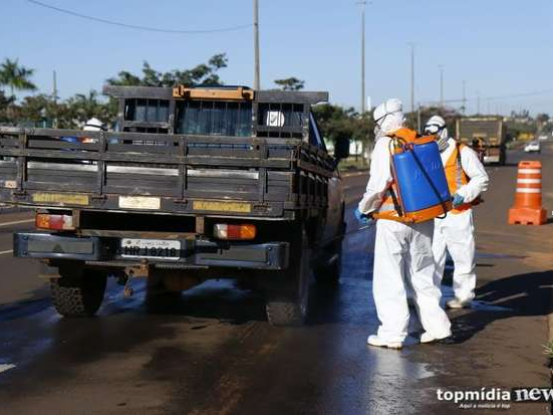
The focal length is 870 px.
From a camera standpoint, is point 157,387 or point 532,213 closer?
point 157,387

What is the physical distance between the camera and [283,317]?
24.9 ft

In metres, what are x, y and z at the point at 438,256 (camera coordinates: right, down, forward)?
(1.61, 0.49, 8.67)

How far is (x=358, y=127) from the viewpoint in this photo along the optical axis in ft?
204

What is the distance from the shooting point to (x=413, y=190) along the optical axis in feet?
21.8

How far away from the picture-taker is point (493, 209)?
73.0 feet

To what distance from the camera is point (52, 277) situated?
748 centimetres

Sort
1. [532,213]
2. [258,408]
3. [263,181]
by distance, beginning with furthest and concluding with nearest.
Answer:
1. [532,213]
2. [263,181]
3. [258,408]

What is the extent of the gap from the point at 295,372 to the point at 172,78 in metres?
34.9

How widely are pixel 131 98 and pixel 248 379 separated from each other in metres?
4.17

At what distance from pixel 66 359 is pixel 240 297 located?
3.05m

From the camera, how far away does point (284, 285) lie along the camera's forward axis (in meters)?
7.37

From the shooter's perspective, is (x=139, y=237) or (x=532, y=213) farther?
(x=532, y=213)

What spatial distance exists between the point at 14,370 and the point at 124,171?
173cm

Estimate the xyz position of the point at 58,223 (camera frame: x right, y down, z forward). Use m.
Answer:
(-1.78, 0.13, 7.09)

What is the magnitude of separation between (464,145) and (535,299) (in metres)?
2.01

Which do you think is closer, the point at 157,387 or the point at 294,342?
the point at 157,387

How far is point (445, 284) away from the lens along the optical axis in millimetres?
10332

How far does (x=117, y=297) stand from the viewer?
30.2ft

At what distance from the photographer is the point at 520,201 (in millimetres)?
18259

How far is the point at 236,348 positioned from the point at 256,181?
1.36m

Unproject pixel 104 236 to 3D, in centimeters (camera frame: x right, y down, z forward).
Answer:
(-140, 24, 707)

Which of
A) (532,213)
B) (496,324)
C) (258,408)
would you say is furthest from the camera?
(532,213)
